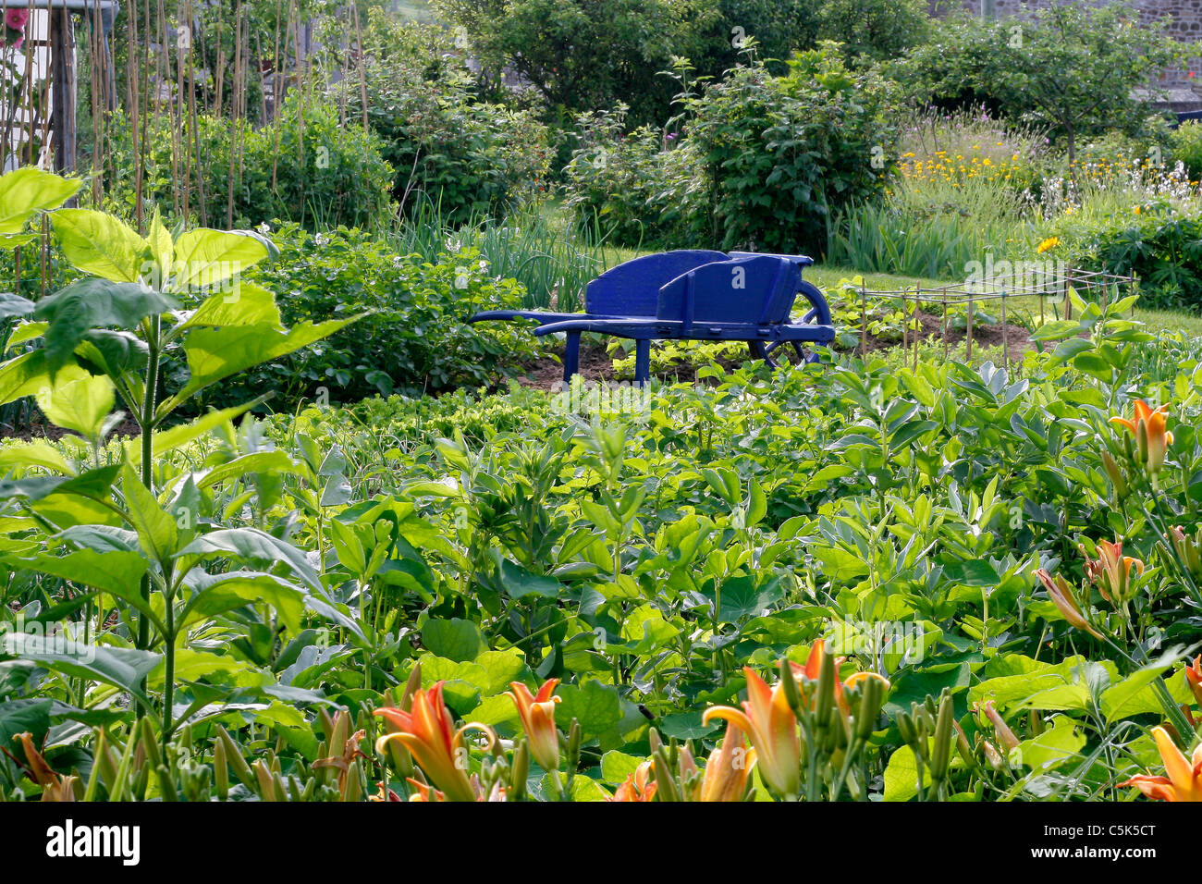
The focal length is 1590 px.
The camera depth at the large green leaf @ (243, 350) is 1.55 m.
The camera sees the spot at pixel (926, 579) at a depth of 1.79 m.
The range offset of the spot at pixel (477, 534) beyond the spot at pixel (214, 361) is 0.32 m.
The distance from the camera to the orange lily flower @ (767, 732) is 1.38 m.
In camera coordinates, the spot at pixel (929, 469) has a depth of 2.19 m.
